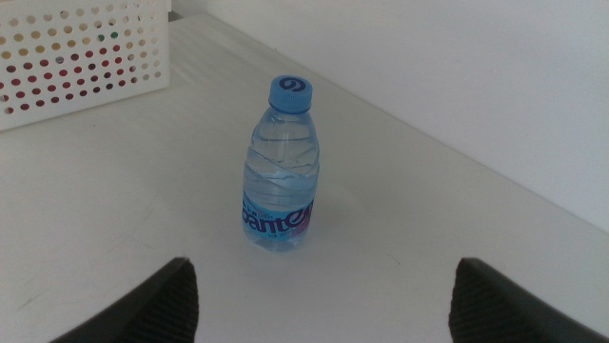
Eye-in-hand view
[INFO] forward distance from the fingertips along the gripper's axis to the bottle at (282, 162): 21.6 cm.
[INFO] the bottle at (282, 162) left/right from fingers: Left by 2.5 cm.
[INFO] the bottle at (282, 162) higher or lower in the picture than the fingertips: Higher.
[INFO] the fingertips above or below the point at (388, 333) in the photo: Above.
